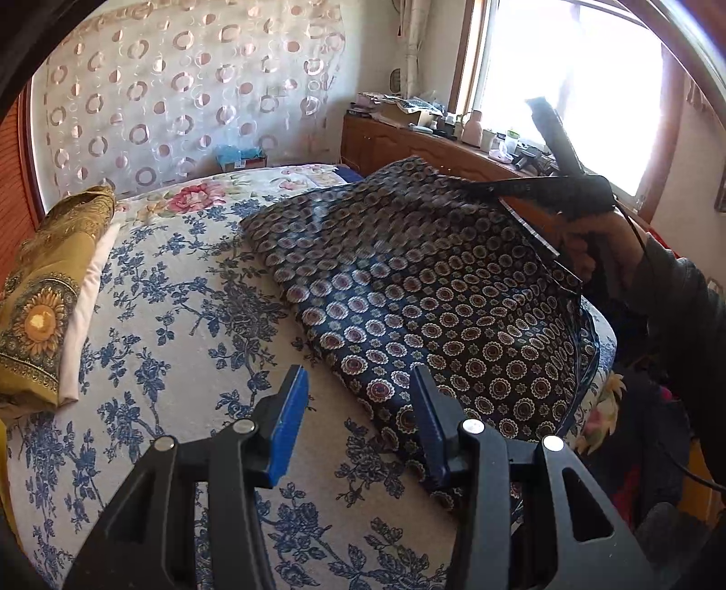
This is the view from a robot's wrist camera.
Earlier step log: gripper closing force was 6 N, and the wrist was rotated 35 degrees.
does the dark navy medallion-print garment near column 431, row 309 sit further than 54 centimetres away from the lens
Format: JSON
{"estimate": false}

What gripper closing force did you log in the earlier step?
The gripper closing force I logged was 6 N.

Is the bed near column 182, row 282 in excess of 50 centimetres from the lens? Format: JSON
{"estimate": false}

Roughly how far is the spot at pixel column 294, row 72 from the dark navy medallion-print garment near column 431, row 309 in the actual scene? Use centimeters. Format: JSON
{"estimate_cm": 211.5}

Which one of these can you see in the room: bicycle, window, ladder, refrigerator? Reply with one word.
Window

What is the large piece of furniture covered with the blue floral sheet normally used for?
Sleeping or resting

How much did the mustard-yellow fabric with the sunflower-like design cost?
I can't tell its price from the photo.

